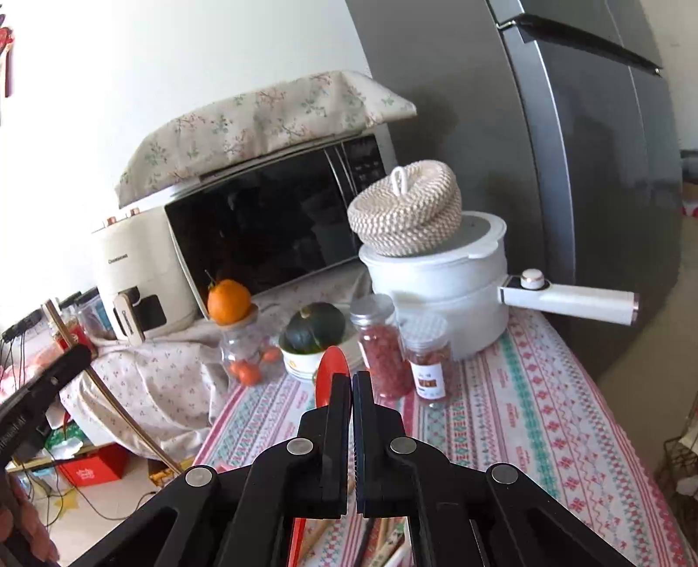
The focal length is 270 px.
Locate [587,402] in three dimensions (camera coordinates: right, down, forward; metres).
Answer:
(0.300, 0.138, 0.309)

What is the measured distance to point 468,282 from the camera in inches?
16.00

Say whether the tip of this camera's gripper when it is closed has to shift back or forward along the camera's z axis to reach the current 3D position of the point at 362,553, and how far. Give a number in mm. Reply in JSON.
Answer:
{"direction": "forward", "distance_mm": 112}

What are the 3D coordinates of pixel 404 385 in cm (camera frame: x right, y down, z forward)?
(7.6, 13.1, 44.2)

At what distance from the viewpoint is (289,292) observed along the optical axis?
0.674 metres

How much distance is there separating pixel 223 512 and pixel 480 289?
41.4 cm

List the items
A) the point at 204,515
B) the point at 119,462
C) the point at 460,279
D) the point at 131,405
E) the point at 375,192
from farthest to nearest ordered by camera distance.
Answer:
the point at 119,462, the point at 131,405, the point at 375,192, the point at 460,279, the point at 204,515

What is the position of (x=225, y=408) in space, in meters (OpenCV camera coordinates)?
(-0.220, 0.202, 0.512)

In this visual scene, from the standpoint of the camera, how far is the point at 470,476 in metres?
0.068

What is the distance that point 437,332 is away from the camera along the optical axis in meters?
0.363

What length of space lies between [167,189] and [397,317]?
48.9cm

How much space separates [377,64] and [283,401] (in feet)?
2.946

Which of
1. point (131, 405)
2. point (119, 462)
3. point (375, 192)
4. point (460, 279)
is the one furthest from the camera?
point (119, 462)

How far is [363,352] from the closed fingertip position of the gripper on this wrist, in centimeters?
29.6

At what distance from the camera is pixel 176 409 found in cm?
63.8

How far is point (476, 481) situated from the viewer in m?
0.066

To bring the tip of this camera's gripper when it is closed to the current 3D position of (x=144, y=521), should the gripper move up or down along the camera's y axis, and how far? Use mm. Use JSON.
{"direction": "down", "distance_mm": 17}

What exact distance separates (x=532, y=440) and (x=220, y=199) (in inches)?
24.49

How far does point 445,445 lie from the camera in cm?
34.4

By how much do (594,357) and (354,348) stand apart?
57.6cm

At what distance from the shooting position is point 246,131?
0.508 m

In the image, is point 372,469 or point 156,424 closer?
point 372,469

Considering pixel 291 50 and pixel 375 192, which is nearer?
pixel 375 192

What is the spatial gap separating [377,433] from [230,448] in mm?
432

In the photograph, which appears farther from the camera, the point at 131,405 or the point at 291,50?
the point at 291,50

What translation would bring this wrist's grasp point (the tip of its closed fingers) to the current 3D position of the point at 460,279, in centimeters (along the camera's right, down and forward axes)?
(14.2, -5.5, 27.4)

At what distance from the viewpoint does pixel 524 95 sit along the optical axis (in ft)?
1.316
